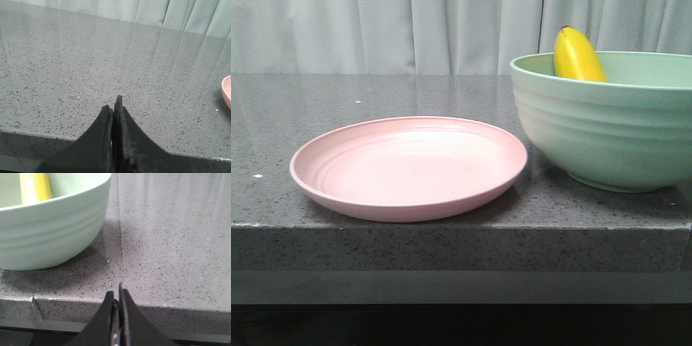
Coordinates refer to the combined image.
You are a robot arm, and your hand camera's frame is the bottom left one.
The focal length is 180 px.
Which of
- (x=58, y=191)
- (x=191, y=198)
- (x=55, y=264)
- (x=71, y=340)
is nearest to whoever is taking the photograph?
(x=71, y=340)

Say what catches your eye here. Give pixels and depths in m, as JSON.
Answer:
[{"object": "bowl", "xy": [51, 227], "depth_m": 0.152}, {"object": "banana", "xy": [34, 187], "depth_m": 0.244}]

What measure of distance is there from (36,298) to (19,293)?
22mm

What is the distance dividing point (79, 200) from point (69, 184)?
0.158 metres

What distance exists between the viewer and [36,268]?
19.1cm

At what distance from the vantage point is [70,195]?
0.146 metres

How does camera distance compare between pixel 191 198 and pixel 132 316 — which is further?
pixel 191 198

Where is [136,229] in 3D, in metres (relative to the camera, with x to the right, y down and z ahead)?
(0.037, -0.045, 0.303)

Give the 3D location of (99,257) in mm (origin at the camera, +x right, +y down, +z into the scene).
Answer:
(-20, 2, 241)

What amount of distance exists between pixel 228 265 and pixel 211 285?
0.151 feet

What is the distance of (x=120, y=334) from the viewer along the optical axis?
0.329 ft

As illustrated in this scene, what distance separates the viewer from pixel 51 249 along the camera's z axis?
171 millimetres

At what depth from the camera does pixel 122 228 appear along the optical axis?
1.014 ft

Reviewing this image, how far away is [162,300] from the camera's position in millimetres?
177

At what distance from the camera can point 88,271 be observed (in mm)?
217

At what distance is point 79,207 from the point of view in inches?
6.22

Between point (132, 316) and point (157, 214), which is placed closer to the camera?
point (132, 316)

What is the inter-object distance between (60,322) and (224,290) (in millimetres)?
178
